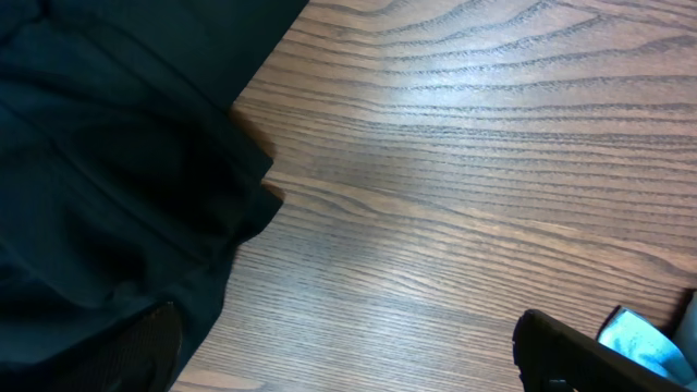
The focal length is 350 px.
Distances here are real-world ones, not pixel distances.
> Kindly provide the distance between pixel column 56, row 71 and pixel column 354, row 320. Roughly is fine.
9 in
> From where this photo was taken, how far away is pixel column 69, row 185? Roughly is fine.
6 in
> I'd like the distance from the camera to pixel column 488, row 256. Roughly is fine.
9 in
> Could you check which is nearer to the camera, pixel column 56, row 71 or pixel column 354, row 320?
pixel column 56, row 71
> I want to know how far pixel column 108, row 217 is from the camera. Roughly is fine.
6 in
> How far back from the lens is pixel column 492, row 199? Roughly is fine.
9 in
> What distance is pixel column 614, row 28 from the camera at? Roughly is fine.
7 in
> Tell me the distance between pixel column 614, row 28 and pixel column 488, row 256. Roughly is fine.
6 in
